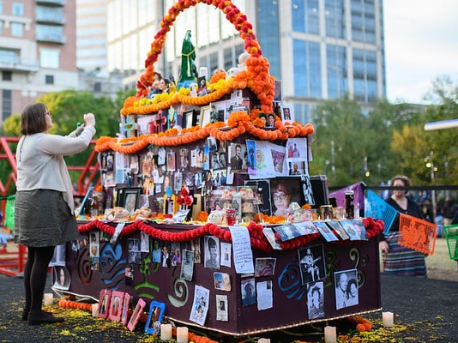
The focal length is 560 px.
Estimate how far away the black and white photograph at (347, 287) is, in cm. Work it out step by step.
Endpoints: (344, 270), (347, 307)
True size ≈ 33.8 cm
Apparent size = √((347 - 344)² + (307 - 270)²) = 37 px
Depth = focal length × true size / apparent size = 560 × 33.8 / 37 = 511.6 cm
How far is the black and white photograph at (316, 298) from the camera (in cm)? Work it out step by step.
Endpoints: (315, 282), (315, 319)
True size ≈ 32.0 cm
Apparent size = 319 - 282 = 37 px
Depth = focal length × true size / apparent size = 560 × 32.0 / 37 = 484.3 cm
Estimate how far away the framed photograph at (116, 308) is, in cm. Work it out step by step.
Endpoints: (118, 291), (114, 321)
True size ≈ 30.5 cm
Apparent size = √((118 - 114)² + (321 - 291)²) = 30 px
Depth = focal length × true size / apparent size = 560 × 30.5 / 30 = 569.3 cm
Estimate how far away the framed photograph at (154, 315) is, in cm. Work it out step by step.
Endpoints: (158, 301), (150, 334)
True size ≈ 30.8 cm
Apparent size = √((158 - 150)² + (334 - 301)²) = 34 px
Depth = focal length × true size / apparent size = 560 × 30.8 / 34 = 507.3 cm
